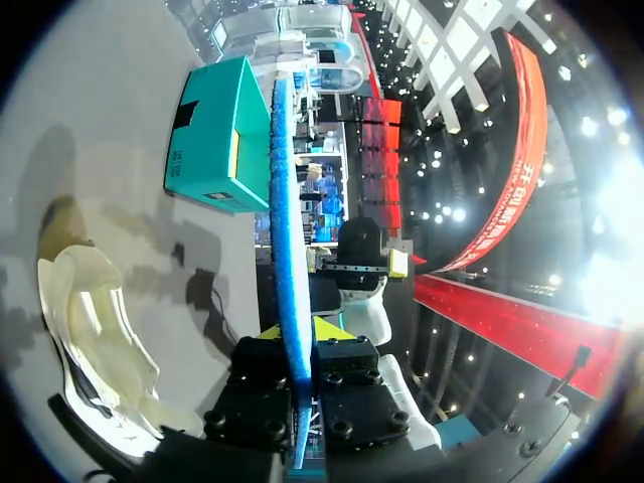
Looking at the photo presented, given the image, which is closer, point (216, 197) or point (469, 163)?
point (216, 197)

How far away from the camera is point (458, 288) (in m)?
3.962

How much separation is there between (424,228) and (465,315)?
129.06 inches

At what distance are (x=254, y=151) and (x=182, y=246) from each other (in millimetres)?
434

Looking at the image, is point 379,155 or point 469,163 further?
point 379,155

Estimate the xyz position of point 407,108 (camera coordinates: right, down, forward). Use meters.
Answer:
(3.245, -4.692, 5.960)

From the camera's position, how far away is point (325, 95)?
6.047 m

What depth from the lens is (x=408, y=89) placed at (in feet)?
18.868

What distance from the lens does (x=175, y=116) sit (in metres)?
0.307

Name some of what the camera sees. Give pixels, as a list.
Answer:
- insole (285, 201)
- shoe (90, 322)

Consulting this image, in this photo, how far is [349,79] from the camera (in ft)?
15.394

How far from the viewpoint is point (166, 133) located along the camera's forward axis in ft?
0.959

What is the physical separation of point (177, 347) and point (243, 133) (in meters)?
0.683

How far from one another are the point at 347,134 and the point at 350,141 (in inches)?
10.57

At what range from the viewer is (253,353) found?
0.072 metres

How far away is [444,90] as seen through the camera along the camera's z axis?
3.967 meters

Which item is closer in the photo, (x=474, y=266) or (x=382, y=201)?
(x=474, y=266)

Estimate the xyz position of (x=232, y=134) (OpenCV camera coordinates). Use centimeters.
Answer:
(-14.0, -18.1, 31.2)
